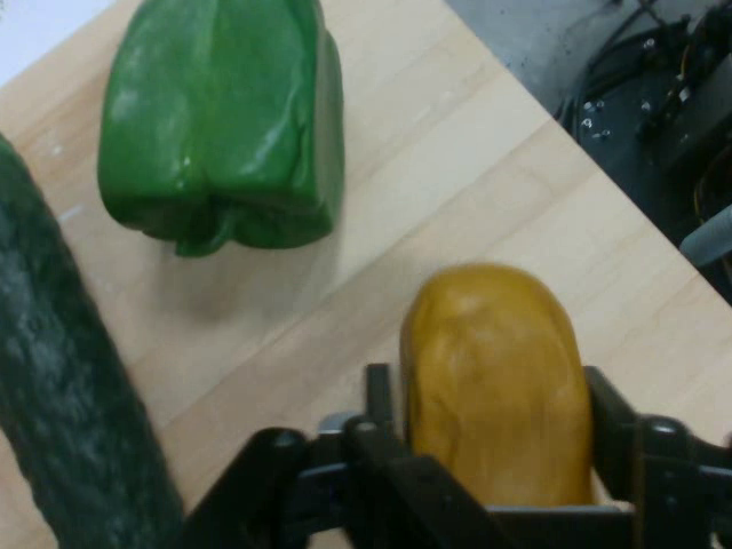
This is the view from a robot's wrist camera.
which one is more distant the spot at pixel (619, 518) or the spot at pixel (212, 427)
The spot at pixel (212, 427) is more distant.
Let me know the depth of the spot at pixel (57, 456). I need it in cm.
That's 20.2 cm.
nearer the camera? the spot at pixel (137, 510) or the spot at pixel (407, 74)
Pretty sure it's the spot at pixel (137, 510).
